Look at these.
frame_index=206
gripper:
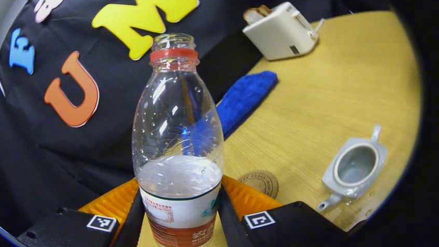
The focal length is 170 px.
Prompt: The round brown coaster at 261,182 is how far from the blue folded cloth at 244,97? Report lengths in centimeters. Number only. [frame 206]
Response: 25.1

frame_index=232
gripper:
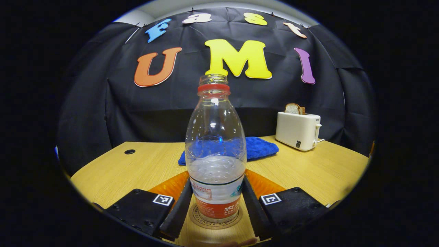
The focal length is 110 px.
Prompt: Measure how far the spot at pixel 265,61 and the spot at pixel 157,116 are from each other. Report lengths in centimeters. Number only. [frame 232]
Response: 62.0

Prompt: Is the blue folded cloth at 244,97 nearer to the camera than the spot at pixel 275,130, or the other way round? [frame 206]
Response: spot at pixel 275,130

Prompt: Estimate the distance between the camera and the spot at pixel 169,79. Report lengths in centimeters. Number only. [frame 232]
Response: 43.6

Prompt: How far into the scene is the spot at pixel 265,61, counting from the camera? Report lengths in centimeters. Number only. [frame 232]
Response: 44.3

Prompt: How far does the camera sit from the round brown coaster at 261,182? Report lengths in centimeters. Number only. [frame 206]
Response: 22.9

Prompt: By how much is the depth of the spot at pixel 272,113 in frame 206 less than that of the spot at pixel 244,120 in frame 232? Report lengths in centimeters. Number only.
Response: 14.6

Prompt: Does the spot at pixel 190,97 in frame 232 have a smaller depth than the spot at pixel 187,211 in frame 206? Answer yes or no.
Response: No.

